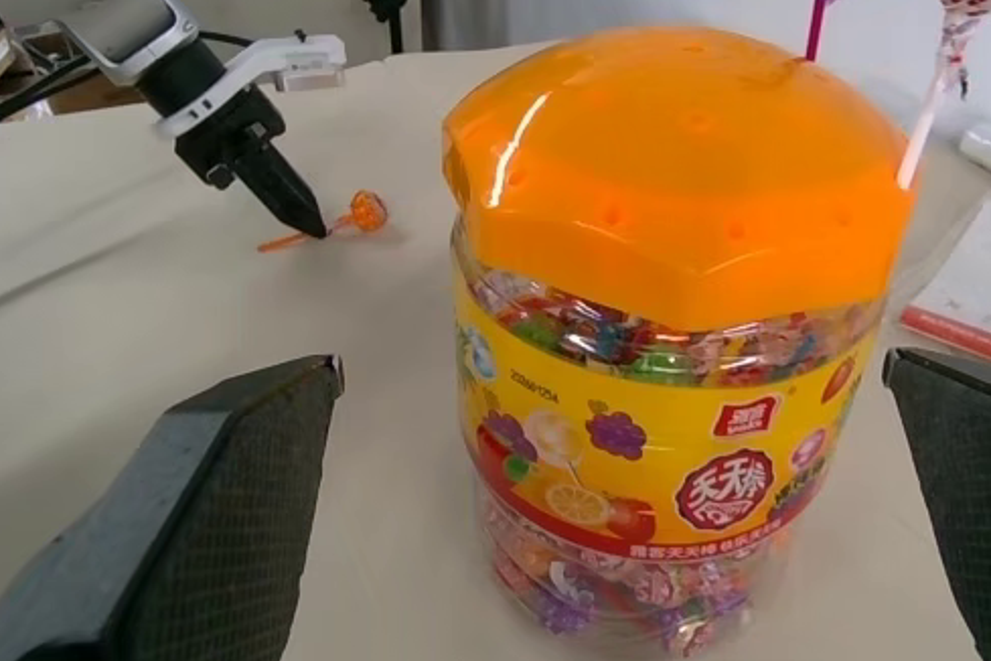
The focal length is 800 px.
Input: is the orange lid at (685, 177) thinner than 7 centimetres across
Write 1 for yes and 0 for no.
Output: 0
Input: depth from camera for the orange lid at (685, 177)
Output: 19.7 centimetres.
